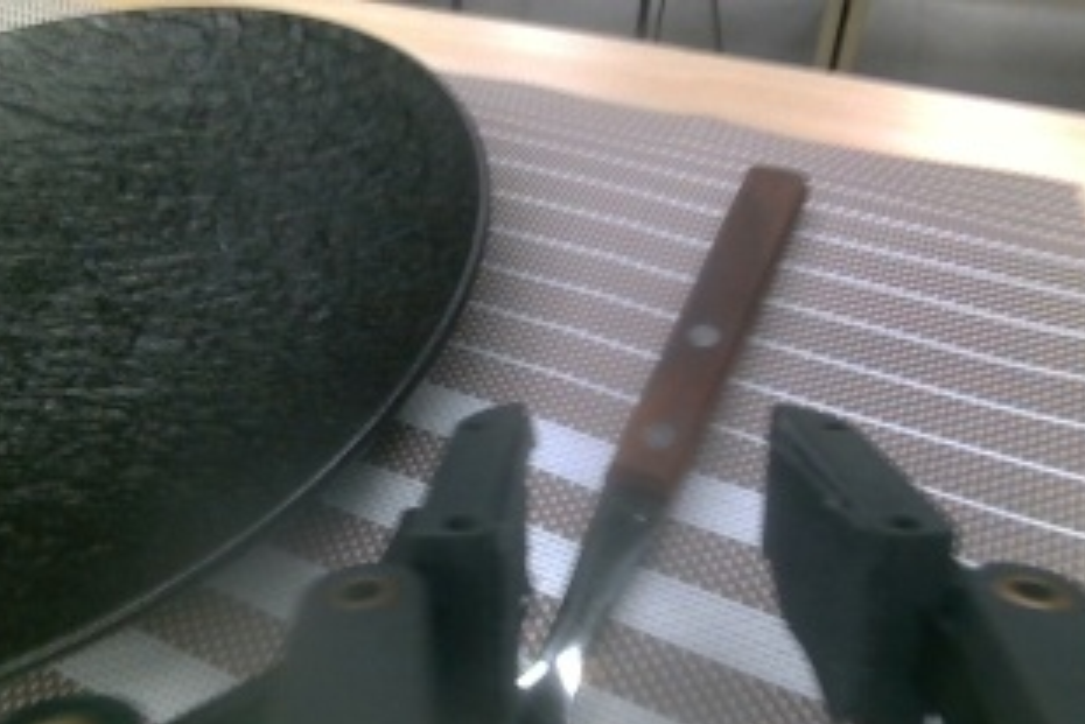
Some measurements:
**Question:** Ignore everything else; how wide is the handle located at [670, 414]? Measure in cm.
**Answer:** 1.4 centimeters.

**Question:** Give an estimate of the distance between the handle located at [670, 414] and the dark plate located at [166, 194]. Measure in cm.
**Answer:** 14.1 centimeters.

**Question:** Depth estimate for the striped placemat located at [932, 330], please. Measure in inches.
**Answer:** 6.4 inches.

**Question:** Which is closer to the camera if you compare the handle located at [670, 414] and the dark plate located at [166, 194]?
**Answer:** The handle.

